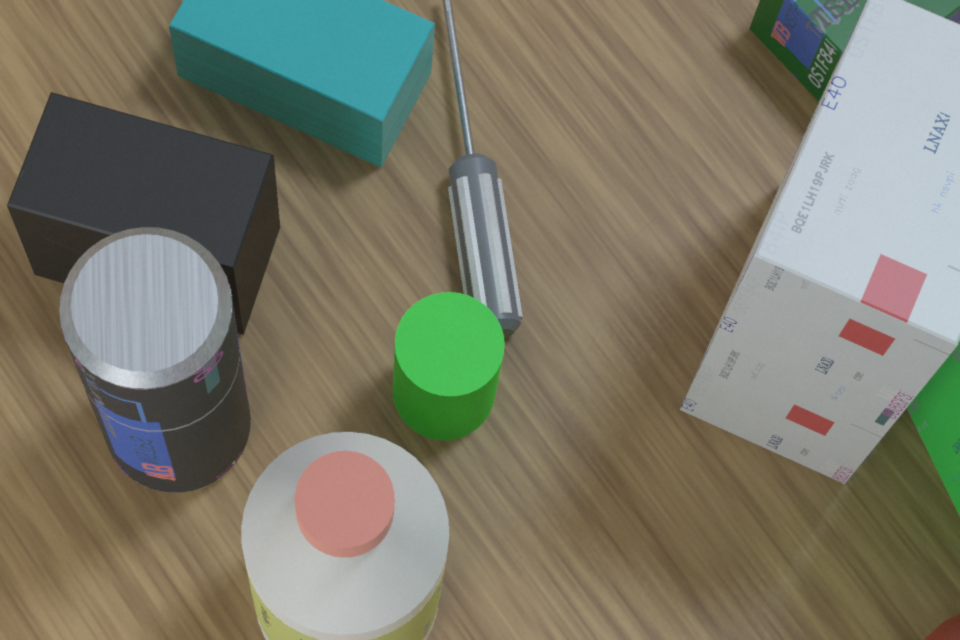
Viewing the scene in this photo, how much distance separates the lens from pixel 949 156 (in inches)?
26.43

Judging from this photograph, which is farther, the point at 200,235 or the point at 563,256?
the point at 563,256

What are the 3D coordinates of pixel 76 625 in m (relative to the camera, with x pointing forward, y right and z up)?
(0.771, -0.143, -0.108)

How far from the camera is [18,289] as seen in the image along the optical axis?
81.2 cm

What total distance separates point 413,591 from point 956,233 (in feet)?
0.658

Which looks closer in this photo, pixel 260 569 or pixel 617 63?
pixel 260 569

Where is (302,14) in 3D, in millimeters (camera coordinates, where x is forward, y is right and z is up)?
(807, -66, 113)

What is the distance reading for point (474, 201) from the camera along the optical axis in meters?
0.813

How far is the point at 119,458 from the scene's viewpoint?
767mm

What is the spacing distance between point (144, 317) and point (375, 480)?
88 millimetres

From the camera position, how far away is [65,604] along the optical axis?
2.539 feet

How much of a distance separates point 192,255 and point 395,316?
152 millimetres

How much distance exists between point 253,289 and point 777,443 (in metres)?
0.200

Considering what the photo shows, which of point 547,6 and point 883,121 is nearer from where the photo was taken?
point 883,121

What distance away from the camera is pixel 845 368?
2.313ft

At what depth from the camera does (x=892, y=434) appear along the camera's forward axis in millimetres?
811

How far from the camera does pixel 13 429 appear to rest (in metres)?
0.794
